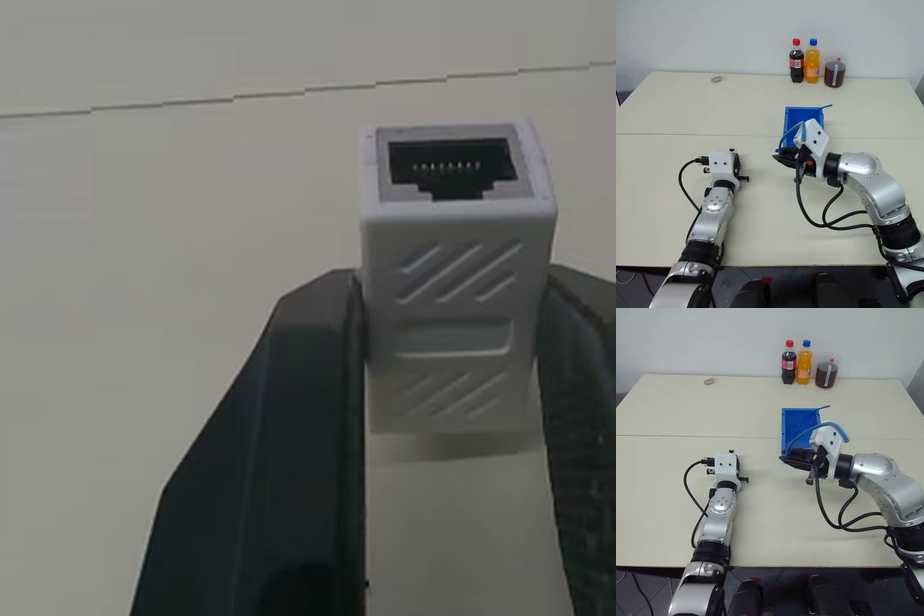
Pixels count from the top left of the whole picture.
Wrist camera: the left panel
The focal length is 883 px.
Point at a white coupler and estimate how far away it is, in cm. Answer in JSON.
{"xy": [448, 263], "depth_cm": 9.2}
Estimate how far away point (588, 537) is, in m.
0.07
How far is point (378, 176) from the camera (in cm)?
9.2
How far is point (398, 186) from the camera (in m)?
0.09
